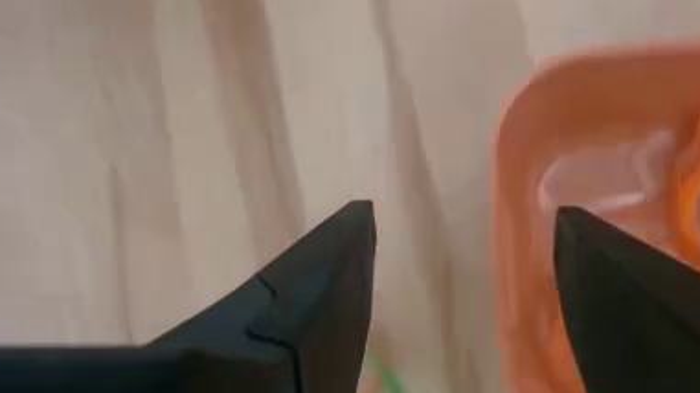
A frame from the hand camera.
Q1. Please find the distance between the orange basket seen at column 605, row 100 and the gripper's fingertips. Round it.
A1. 9 centimeters.

